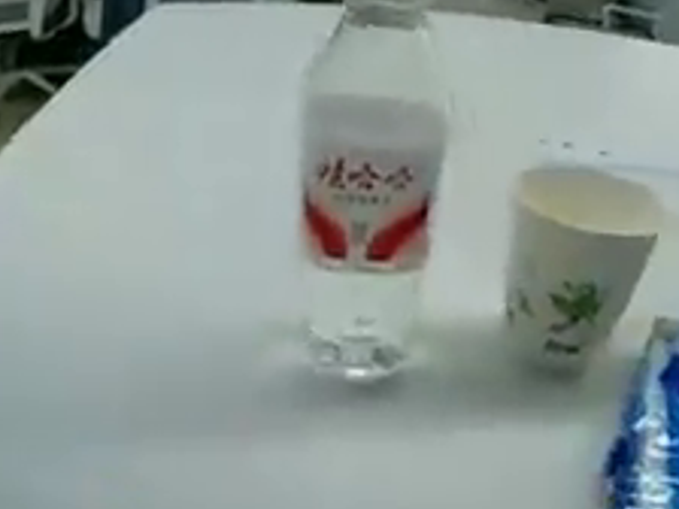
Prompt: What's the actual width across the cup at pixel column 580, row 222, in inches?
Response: 2.3 inches

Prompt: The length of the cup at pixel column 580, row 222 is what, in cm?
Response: 9.3 centimetres

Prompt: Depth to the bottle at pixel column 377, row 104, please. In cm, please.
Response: 21.2 centimetres

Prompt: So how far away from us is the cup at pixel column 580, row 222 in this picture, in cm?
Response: 26.5 centimetres

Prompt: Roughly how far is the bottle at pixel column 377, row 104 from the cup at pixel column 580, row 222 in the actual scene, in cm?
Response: 10.3 centimetres

